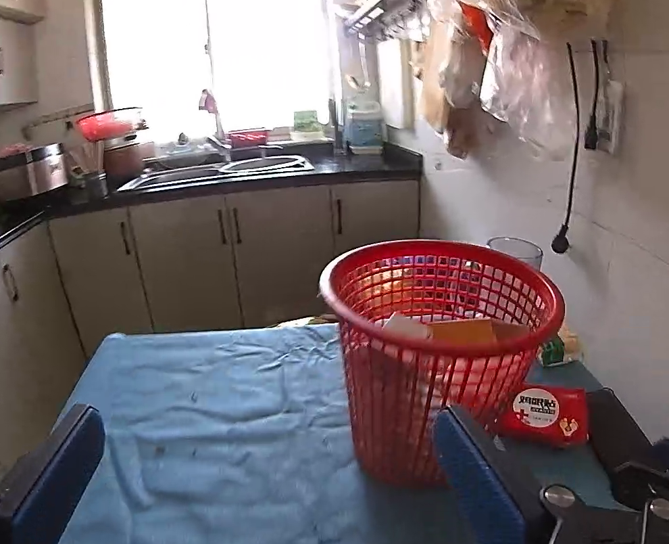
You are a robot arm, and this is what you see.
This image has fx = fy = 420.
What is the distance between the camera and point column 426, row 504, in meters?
0.330 meters.
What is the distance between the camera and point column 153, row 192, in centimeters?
133.9 centimeters.
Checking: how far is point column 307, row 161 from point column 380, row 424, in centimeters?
143.0 centimeters.
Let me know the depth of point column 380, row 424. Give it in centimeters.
32.6 centimeters.
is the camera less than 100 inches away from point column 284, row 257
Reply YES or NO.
YES.
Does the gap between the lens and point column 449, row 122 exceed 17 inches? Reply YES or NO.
YES.
